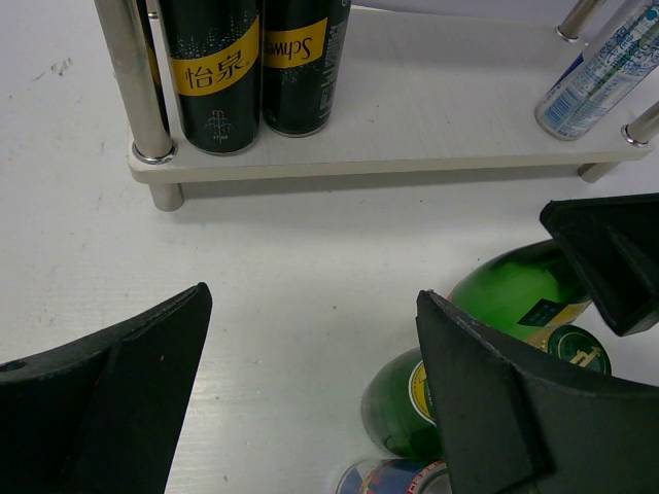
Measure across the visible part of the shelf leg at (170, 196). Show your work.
Actual span ≈ 2.4 cm
Endpoints: (153, 198), (184, 196)
Span in pixels = √((184 - 153)² + (198 - 196)²) = 31 px
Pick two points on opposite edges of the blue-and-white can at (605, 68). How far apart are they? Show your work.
Actual span ≈ 5.0 cm
Endpoints: (584, 50), (630, 90)
Span in pixels = √((630 - 584)² + (90 - 50)²) = 61 px
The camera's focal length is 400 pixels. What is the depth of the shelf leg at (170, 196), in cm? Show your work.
Distance = focal length × actual span / span in pixels = 400 × 2.4 / 31 = 31.0 cm
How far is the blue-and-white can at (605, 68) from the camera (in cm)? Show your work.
Distance = focal length × actual span / span in pixels = 400 × 5.0 / 61 = 32.8 cm
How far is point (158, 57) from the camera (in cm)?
24.3
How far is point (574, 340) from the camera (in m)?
0.14
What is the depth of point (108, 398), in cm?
8.2
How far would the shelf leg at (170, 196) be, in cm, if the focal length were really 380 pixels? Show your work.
Distance = focal length × actual span / span in pixels = 380 × 2.4 / 31 = 29.4 cm
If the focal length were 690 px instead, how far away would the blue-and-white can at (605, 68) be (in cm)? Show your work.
Distance = focal length × actual span / span in pixels = 690 × 5.0 / 61 = 56.6 cm
